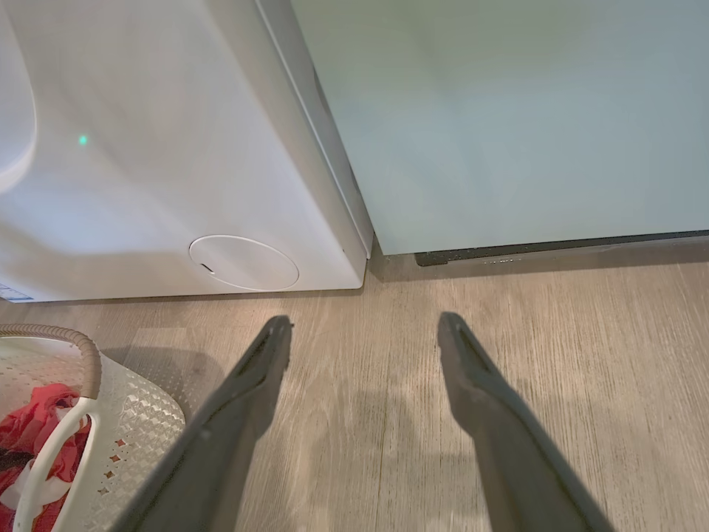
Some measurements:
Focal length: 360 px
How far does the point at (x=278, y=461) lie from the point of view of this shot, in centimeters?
35.0 centimeters.
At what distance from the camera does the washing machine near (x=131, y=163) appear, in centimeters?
25.5 centimeters.
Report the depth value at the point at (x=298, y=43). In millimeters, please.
183 millimeters.
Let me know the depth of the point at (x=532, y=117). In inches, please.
7.8 inches.
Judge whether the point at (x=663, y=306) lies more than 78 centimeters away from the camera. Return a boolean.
False
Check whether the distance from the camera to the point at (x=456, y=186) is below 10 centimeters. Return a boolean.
False
